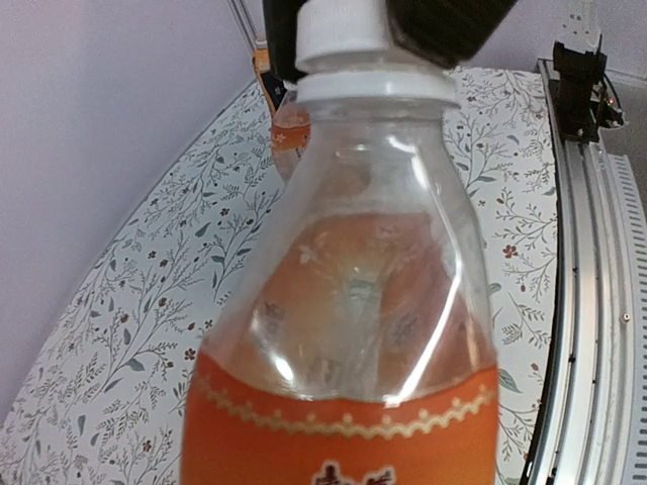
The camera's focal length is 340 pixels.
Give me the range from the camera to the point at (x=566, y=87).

43.2 centimeters

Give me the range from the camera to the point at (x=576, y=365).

25.3 centimeters

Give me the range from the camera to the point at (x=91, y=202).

55.3 centimeters

